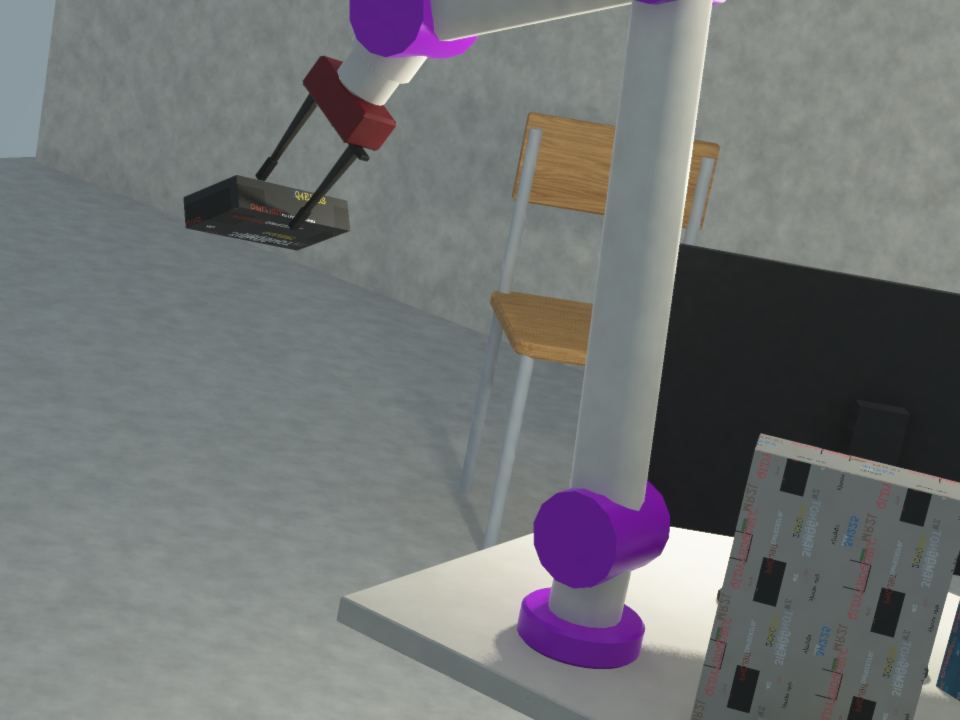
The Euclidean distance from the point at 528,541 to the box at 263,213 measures 0.5 m.
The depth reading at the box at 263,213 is 2.1 m.
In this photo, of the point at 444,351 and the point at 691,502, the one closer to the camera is the point at 691,502.
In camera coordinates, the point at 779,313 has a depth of 2.1 m.
